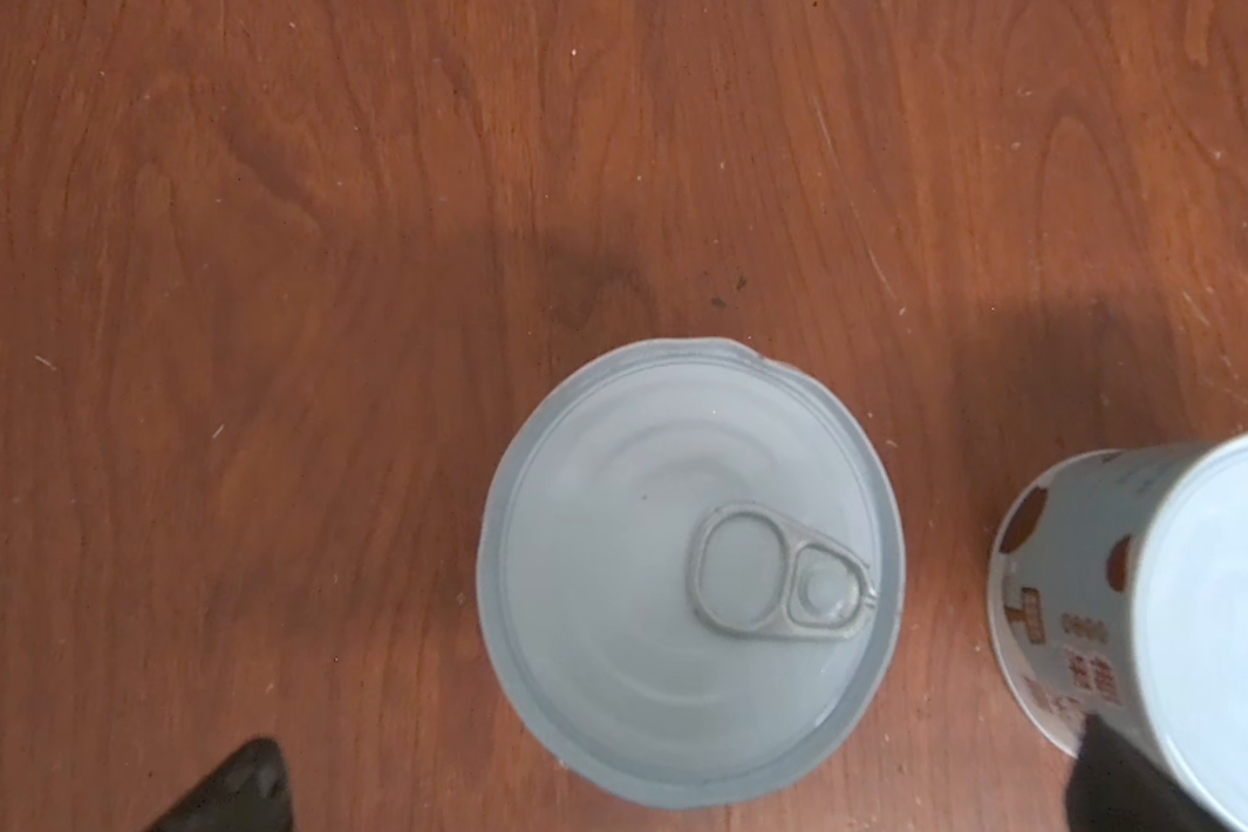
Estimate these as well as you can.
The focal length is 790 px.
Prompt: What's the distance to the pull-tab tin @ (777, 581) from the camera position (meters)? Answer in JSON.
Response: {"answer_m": 0.141}

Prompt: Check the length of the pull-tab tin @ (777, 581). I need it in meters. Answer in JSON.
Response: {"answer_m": 0.032}

